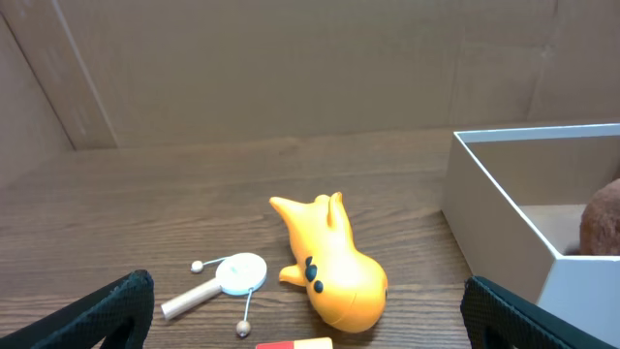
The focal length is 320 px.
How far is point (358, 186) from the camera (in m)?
0.446
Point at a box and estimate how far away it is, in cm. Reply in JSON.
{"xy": [526, 175], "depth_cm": 35.2}
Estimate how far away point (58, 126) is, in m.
0.626
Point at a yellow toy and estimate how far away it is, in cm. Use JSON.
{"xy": [341, 275], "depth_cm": 23.6}
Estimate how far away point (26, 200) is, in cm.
49.0
